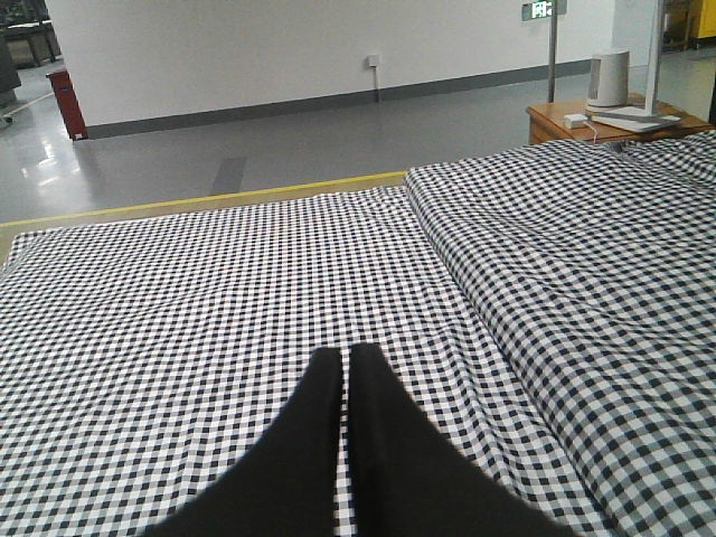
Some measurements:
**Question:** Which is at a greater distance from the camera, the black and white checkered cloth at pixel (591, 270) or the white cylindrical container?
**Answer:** The white cylindrical container

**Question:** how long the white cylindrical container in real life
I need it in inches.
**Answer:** 7.1 inches

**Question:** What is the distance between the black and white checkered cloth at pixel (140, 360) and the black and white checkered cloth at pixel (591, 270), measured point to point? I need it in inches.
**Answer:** 28.3 inches

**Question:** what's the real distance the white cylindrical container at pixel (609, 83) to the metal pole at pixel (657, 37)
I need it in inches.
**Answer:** 9.5 inches

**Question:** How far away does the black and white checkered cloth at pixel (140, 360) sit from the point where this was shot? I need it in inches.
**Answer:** 35.2 inches

